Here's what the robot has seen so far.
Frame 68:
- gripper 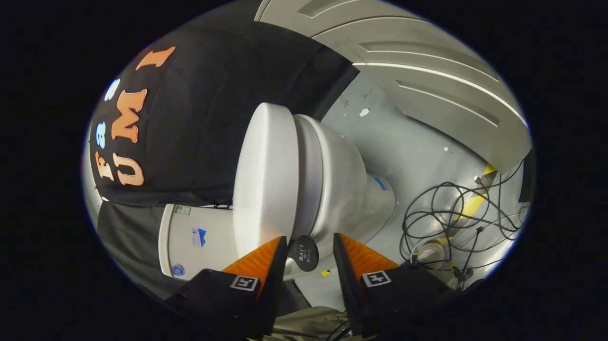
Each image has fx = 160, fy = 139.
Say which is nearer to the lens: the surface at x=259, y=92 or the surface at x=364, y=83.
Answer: surface at x=364, y=83
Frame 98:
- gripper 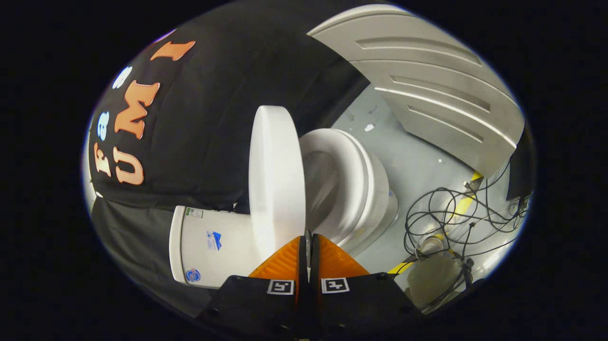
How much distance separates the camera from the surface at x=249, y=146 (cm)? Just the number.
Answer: 96.1
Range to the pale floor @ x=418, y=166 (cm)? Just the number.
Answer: 55.4
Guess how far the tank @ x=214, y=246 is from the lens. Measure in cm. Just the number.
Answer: 41.2
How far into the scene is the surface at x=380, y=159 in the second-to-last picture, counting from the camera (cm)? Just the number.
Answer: 48.9
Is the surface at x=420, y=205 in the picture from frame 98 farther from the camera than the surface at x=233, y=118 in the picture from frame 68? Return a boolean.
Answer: False
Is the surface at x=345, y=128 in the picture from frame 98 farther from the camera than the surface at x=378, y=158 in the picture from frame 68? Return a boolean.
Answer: True
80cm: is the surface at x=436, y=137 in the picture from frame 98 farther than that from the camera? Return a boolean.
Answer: False
